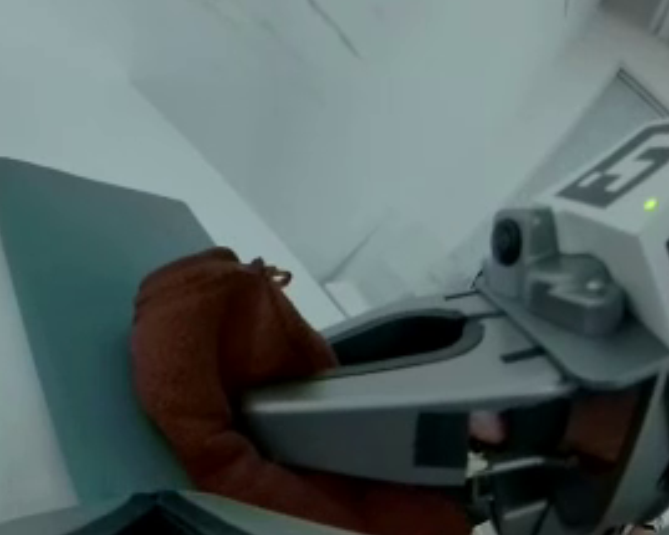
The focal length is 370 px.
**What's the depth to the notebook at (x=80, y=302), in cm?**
13.0cm

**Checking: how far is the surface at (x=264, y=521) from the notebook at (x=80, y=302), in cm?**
11.5cm

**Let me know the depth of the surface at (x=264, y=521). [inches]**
3.0in

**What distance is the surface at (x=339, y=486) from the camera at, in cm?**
12.1cm

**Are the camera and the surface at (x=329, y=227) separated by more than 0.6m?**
yes

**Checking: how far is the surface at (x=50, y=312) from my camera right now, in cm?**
11.5cm

